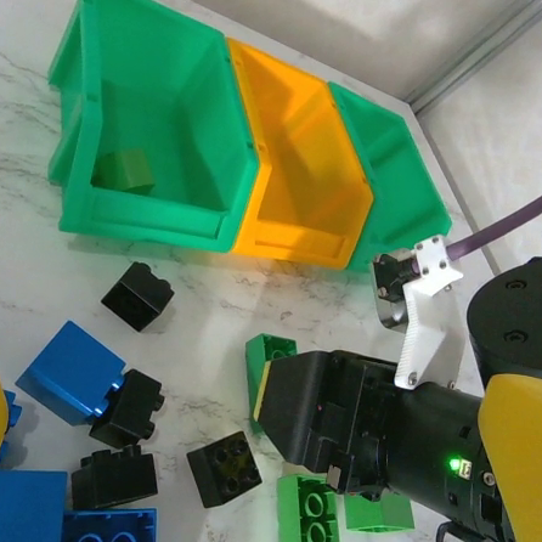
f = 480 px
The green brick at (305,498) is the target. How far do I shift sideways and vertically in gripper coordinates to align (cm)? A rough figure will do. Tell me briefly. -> You'd move 4 centimeters right and 20 centimeters down.
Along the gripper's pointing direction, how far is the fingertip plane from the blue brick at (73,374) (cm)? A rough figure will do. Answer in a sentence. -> Ignoring sideways offset, the blue brick at (73,374) is ahead of the fingertips along the gripper's axis by 10 centimeters.
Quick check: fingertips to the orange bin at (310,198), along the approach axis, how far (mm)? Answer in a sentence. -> The approach depth from the fingertips to the orange bin at (310,198) is about 342 millimeters.
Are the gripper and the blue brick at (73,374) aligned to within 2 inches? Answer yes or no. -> No.
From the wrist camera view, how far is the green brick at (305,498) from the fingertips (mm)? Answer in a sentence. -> The distance separating the green brick at (305,498) from the fingertips is 228 millimeters.
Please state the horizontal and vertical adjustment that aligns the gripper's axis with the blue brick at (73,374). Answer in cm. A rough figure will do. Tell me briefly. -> Go 8 centimeters left and 10 centimeters down.
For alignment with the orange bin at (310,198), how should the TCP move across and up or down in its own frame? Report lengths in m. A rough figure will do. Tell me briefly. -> It's 0.06 meters right and 0.11 meters down.
